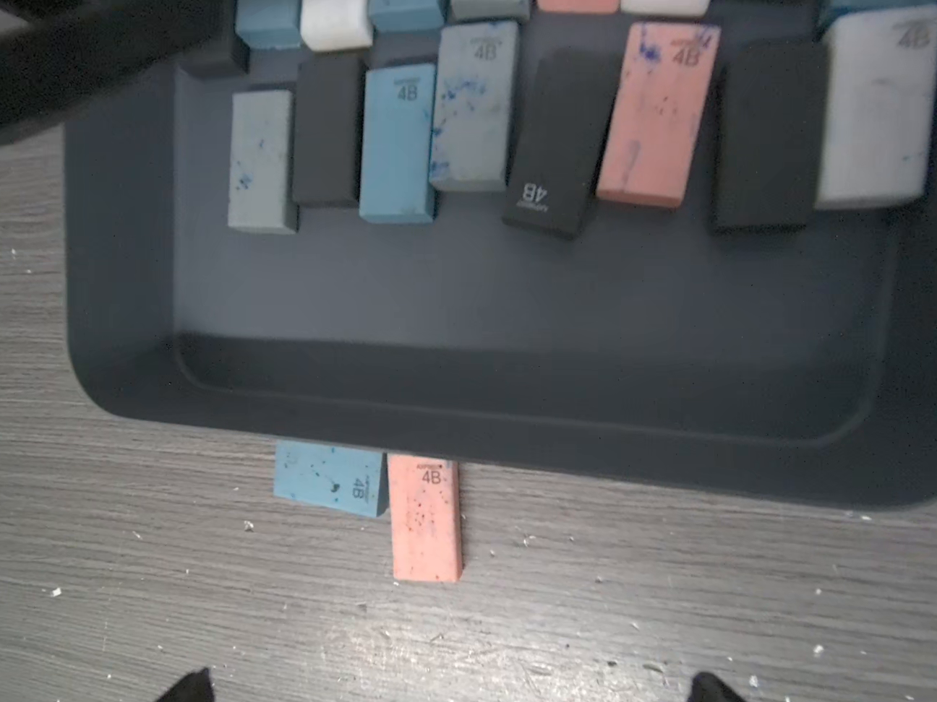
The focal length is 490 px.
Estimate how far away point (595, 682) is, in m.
0.170
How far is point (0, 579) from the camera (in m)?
0.245
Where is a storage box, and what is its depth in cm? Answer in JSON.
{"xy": [538, 425], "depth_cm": 16.5}
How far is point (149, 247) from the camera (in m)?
0.192
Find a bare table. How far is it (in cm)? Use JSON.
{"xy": [13, 620], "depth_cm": 24.5}
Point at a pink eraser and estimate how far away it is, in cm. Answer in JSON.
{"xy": [425, 518], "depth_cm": 17.2}
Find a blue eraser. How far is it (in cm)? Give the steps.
Pixel: (331, 481)
Opposite edges: (275, 472), (388, 486)
Span in the image = sqrt((388 - 275)**2 + (486 - 472)**2) = 114 px
Actual span ~ 4.5 cm
Distance from the camera = focal length * actual span / span in the image = 490 * 4.5 / 114 = 19.3 cm
